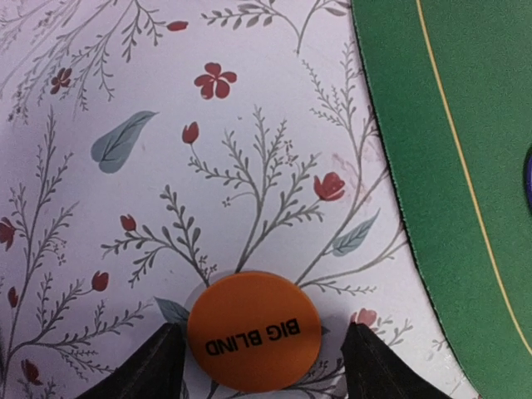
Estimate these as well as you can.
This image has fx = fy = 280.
Operator: Give me the in-plane correction for aiming the gripper at the orange disc at (253, 334). Give it in centimetres.
Robot: Left 0.4 cm, up 0.4 cm.
